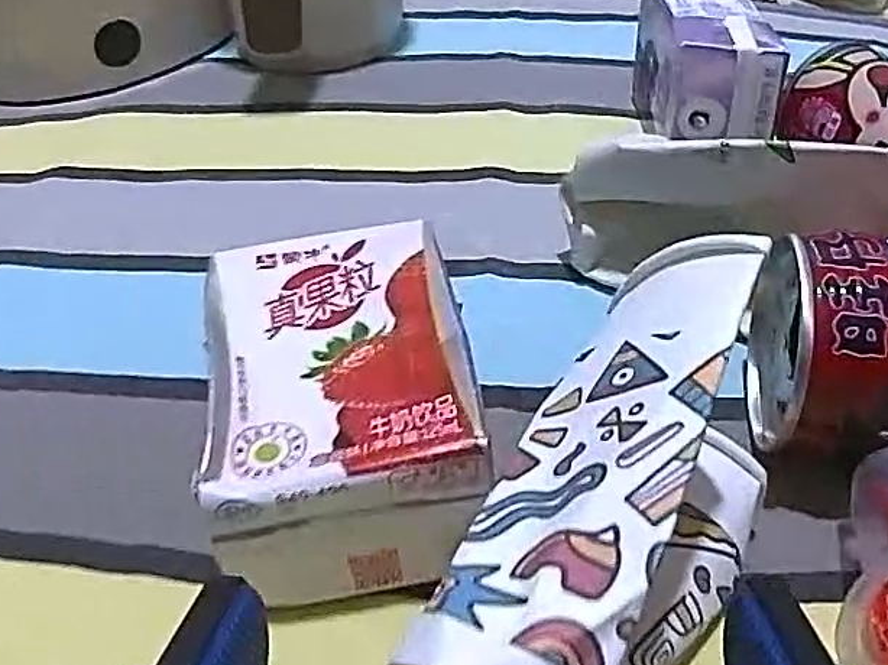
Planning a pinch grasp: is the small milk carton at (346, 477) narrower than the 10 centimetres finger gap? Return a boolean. True
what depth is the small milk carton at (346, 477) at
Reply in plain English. It's 14.4 centimetres away.
